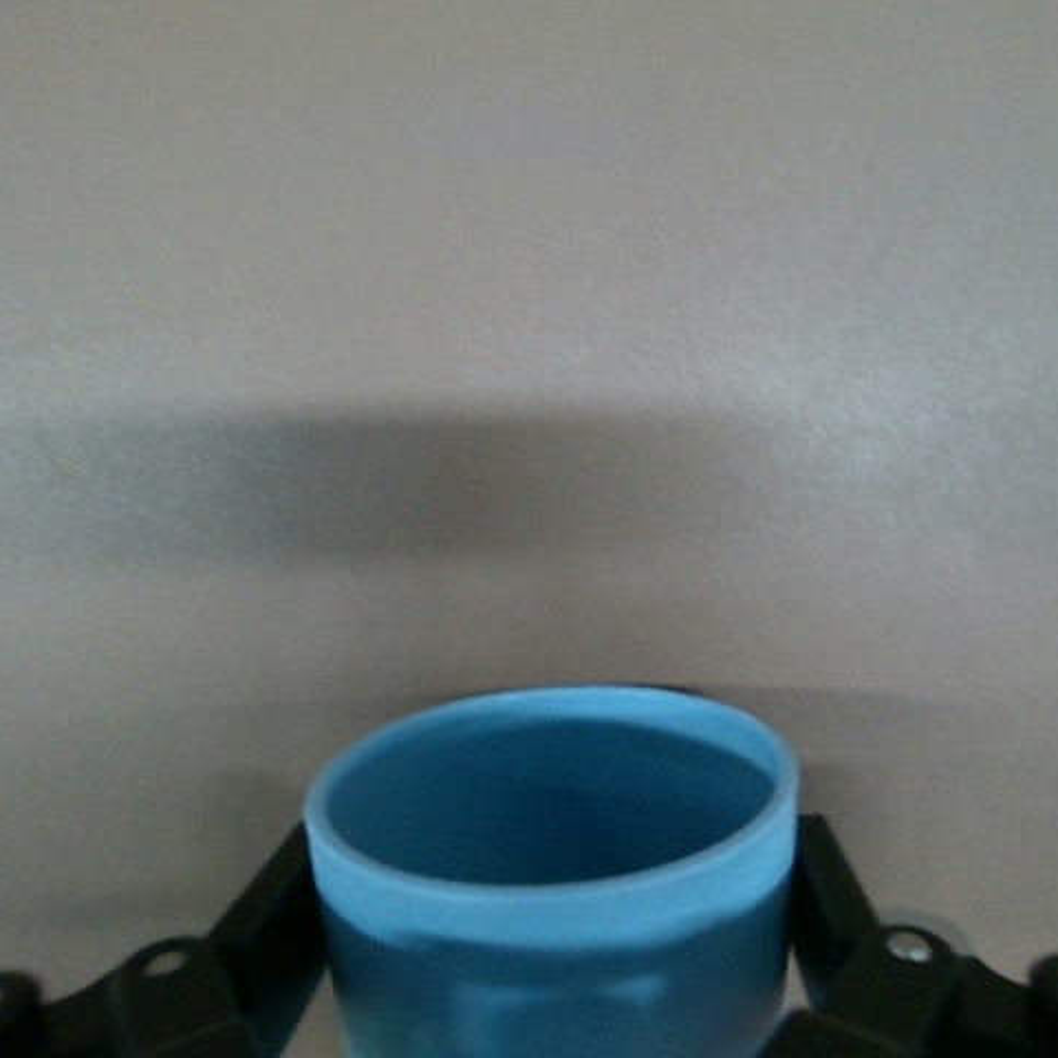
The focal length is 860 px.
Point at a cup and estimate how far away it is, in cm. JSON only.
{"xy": [554, 865], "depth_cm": 16.8}
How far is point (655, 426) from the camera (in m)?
0.166
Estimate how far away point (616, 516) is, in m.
0.168
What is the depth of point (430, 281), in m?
0.164
